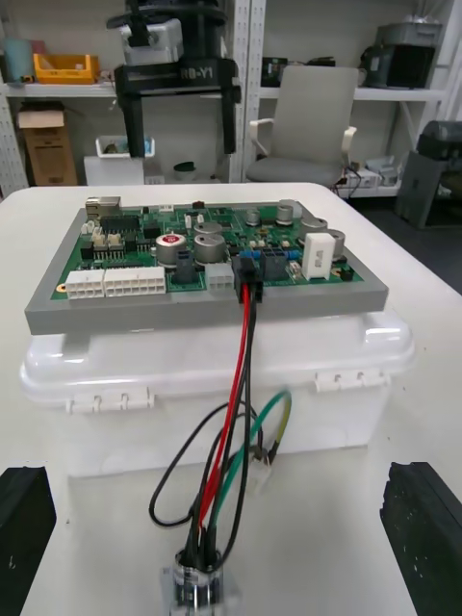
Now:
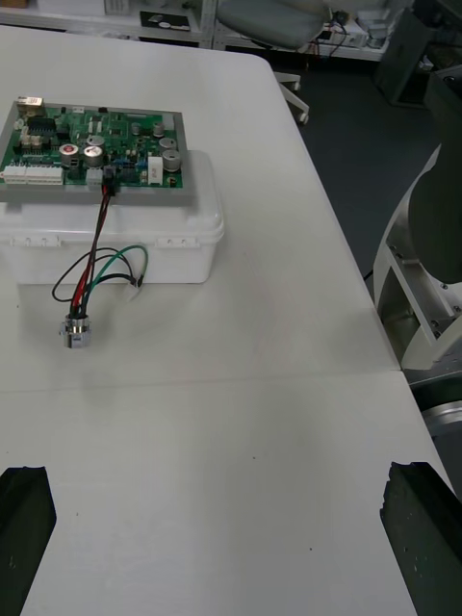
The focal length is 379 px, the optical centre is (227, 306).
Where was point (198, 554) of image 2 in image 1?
out of view
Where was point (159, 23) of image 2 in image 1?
hidden
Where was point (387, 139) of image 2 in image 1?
[427, 257]
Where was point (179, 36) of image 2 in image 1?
hidden
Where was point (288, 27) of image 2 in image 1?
[313, 174]
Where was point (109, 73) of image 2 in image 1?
hidden
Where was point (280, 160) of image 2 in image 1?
[385, 268]
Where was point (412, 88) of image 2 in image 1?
[435, 212]
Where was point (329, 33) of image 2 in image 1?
[345, 179]
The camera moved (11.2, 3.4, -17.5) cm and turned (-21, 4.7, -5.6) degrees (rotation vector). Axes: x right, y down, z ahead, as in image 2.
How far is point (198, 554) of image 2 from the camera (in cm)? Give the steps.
Same point in image 1: out of view, so can't triangulate
Estimated depth: about 32.2 cm
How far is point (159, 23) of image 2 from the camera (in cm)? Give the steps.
Same point in image 1: hidden, so can't triangulate
Estimated depth: about 238.1 cm
